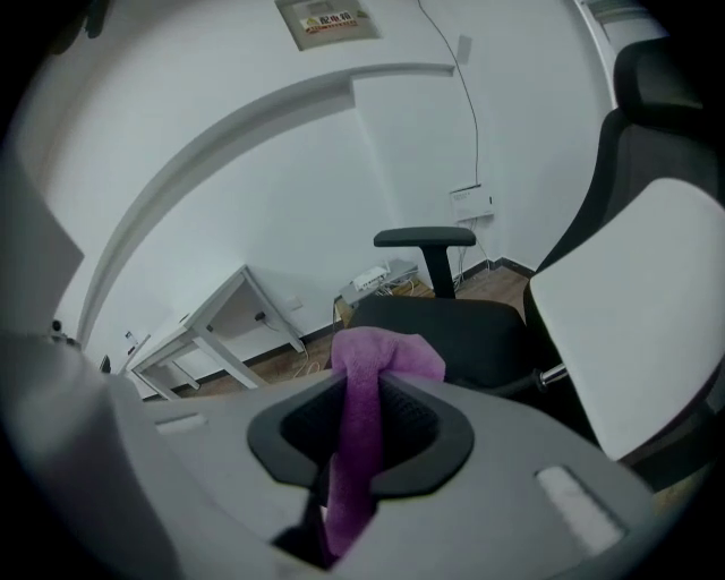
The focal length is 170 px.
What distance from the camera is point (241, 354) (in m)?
1.168

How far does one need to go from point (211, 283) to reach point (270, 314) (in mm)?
445

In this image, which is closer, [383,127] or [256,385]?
[256,385]

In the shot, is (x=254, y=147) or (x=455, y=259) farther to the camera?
(x=455, y=259)

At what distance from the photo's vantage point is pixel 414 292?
0.901 m

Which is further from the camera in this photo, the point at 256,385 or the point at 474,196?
the point at 474,196

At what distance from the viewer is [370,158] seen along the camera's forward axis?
2.612 ft

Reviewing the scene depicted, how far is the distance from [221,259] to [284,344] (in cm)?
76.0

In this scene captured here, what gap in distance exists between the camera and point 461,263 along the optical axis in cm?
109.3

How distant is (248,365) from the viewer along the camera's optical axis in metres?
1.216

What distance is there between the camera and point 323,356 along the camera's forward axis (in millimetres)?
1100

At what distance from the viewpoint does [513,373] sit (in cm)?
23.9

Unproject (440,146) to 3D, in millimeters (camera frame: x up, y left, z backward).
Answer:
(783, -415, -759)

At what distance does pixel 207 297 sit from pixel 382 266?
909mm

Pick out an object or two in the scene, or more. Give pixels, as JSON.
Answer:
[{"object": "cloth", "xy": [366, 390]}]

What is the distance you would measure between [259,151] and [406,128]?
2.542 feet

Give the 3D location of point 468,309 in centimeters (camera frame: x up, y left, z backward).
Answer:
(-6.0, -25.2, -38.3)

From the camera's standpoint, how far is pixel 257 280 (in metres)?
0.953
